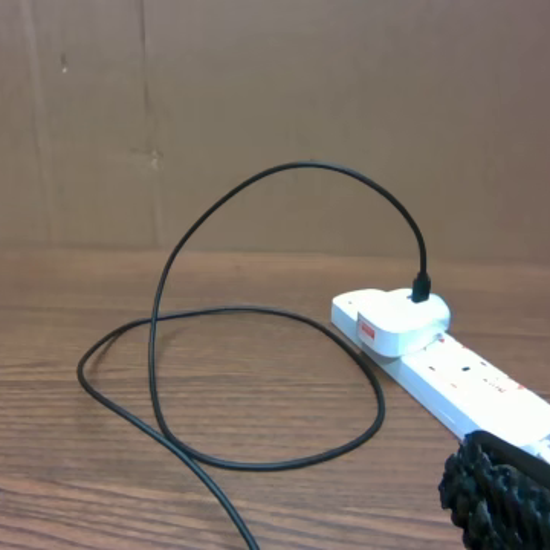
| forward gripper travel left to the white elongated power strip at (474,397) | 20 cm |
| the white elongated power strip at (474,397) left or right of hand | right |
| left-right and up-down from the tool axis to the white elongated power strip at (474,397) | 17 cm to the right and 14 cm down |
